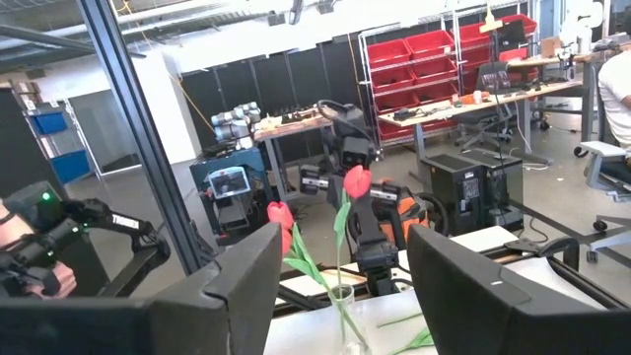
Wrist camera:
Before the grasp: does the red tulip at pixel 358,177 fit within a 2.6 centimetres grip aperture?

no

